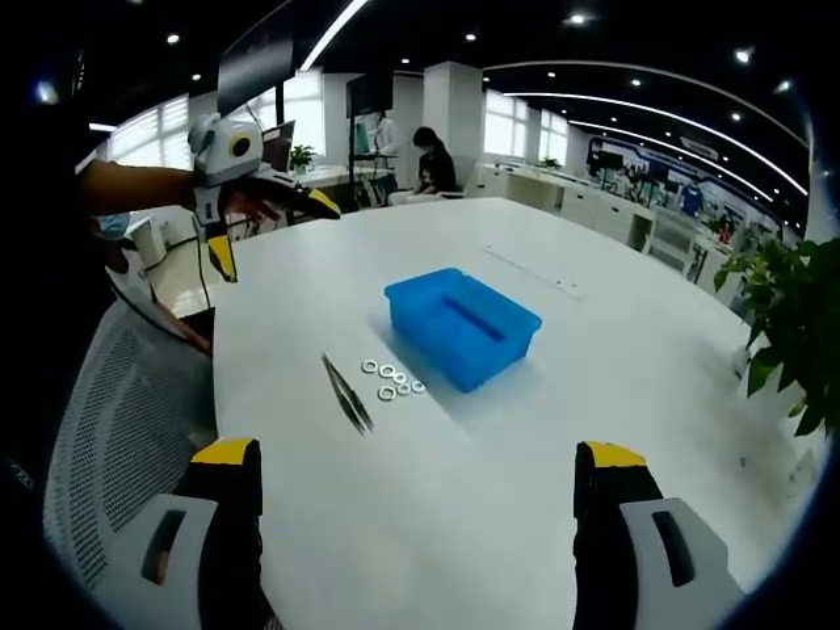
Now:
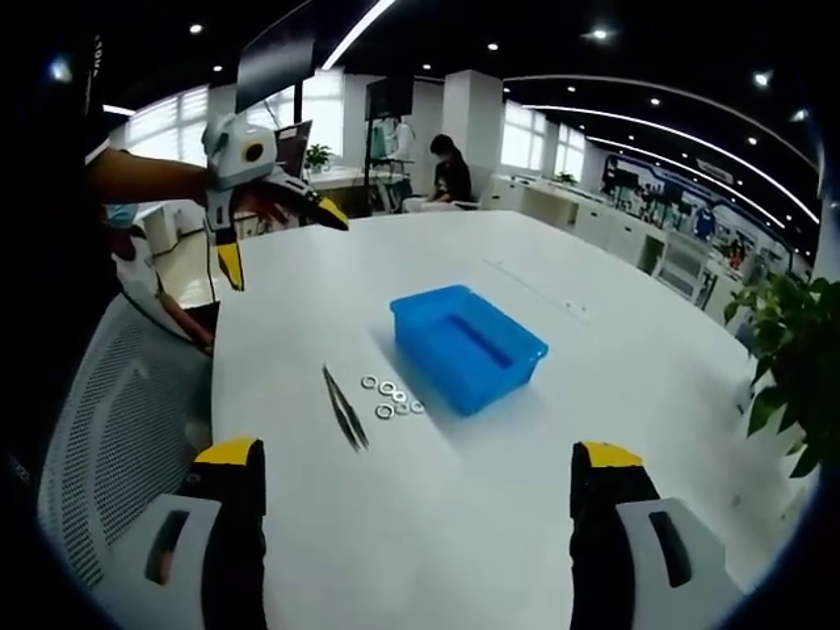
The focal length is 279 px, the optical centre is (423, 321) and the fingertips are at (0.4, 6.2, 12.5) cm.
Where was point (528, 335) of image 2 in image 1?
[521, 310]
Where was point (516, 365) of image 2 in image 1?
[511, 340]
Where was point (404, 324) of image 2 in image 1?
[400, 309]
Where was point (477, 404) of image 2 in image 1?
[476, 381]
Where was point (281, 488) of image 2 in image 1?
[287, 478]
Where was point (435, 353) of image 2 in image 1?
[431, 334]
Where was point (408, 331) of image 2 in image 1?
[404, 315]
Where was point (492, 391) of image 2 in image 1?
[490, 367]
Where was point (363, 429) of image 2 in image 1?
[367, 412]
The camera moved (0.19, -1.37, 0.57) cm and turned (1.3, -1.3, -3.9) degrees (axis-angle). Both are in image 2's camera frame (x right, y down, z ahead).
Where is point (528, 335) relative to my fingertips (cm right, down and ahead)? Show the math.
Same point in image 1: (521, 310)
Lens distortion: small
Corrected for the turn = (521, 310) rotated by (-1.3, 1.3, 3.9) degrees = (528, 323)
Disparity in y = 323 - 335 = -12 px
Pixels from centre = 323 - 321 = 2 px
Depth = (focal length · move down - pixels from centre · move ahead) / disparity = (279 · (-1.37) - 2 · 0.57) / (-12) = (-382.23 - 1.14) / (-12) = -383.37 / (-12) = 31.9 cm
Right of the camera ≈ 12.7 cm
Down from the camera ≈ 1.7 cm
From the fingertips = (right, down, depth) - fingertips = (12.7, 1.7, 31.9) - (0.4, 6.2, 12.5) = (12.3, -4.5, 19.4) cm
Between the fingers? no
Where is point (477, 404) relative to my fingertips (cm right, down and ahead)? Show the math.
Same point in image 1: (476, 381)
Lens distortion: too large to triangulate
Estimated depth ≈ 26.8 cm
Right of the camera ≈ 5.4 cm
Down from the camera ≈ 8.5 cm
From the fingertips = (right, down, depth) - fingertips = (5.4, 8.5, 26.8) - (0.4, 6.2, 12.5) = (5.0, 2.3, 14.3) cm
Between the fingers? no
